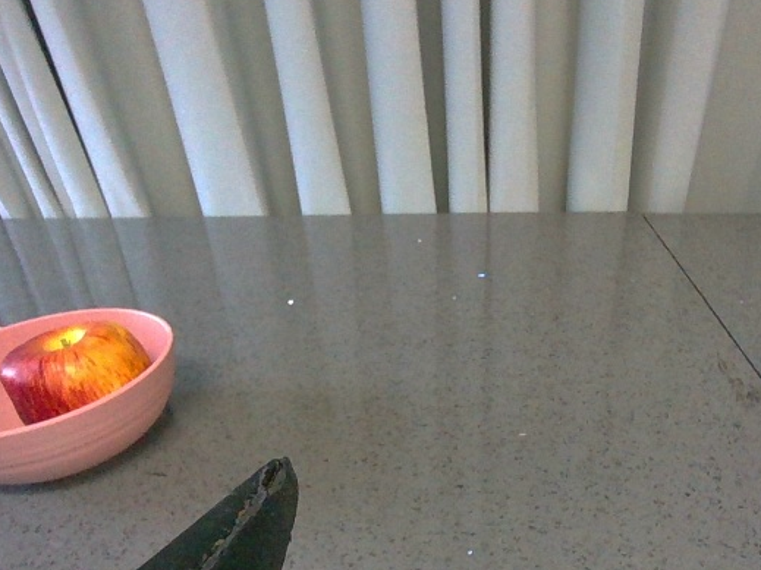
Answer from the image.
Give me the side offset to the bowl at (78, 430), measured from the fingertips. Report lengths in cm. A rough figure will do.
20 centimetres to the left.
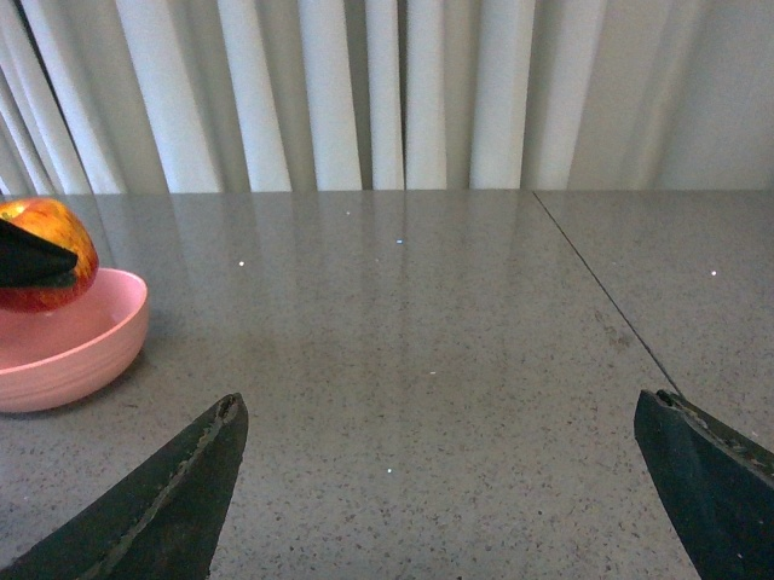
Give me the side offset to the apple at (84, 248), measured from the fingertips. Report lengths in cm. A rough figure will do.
19 centimetres to the left.
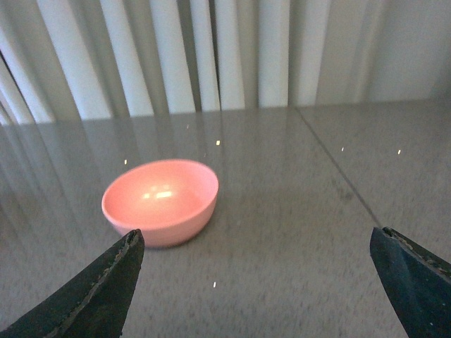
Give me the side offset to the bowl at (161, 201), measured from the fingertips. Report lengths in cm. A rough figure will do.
10 centimetres to the left.
